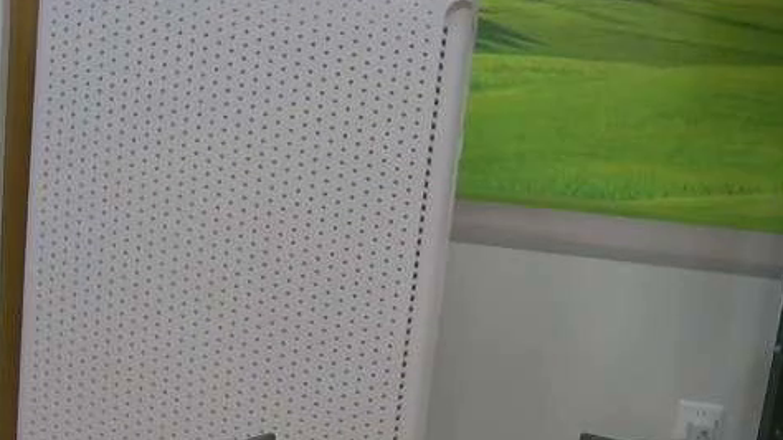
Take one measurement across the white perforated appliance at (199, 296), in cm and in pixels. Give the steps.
Actual span ≈ 55.1 cm
Opposite edges: (26, 286), (438, 310)
Apparent span = sqrt((438 - 26)^2 + (310 - 286)^2) = 413 px
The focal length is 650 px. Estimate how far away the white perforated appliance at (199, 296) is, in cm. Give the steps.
Distance = focal length * actual span / apparent span = 650 * 55.1 / 413 = 86.7 cm
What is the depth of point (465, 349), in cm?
132.1
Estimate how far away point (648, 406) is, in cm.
128.4
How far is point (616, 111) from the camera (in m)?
1.227
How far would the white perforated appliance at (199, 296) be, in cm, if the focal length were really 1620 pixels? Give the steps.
Distance = focal length * actual span / apparent span = 1620 * 55.1 / 413 = 216.1 cm
